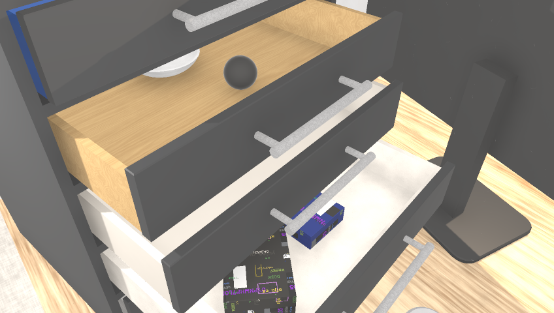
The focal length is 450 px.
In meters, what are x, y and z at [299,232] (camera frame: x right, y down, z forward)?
(0.030, 0.100, 0.590)

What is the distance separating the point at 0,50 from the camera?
329mm

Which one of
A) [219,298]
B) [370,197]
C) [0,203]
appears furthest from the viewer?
[0,203]

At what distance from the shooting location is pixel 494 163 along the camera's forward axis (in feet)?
2.938

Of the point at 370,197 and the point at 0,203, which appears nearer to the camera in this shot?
the point at 370,197

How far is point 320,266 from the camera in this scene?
1.880ft

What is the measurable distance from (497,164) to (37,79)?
2.720ft

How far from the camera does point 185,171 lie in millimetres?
366

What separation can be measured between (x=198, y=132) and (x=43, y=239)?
39.2 cm

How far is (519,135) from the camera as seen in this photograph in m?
0.632

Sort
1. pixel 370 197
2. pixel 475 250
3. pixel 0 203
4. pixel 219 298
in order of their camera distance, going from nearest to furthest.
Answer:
pixel 219 298, pixel 370 197, pixel 475 250, pixel 0 203

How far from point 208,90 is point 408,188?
0.338m

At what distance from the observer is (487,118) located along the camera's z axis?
2.102 feet

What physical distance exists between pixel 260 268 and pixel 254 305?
0.041 meters

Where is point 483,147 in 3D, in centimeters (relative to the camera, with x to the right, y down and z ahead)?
(31.2, -1.3, 67.5)

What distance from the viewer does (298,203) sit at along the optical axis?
51.4 centimetres

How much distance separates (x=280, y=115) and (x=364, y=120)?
159 mm

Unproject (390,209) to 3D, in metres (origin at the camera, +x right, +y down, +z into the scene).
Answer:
(0.165, 0.077, 0.651)

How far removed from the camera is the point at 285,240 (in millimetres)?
526

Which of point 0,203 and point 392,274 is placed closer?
point 392,274

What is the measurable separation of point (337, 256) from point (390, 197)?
141 millimetres

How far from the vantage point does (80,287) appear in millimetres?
612

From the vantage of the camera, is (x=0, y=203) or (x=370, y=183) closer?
(x=370, y=183)
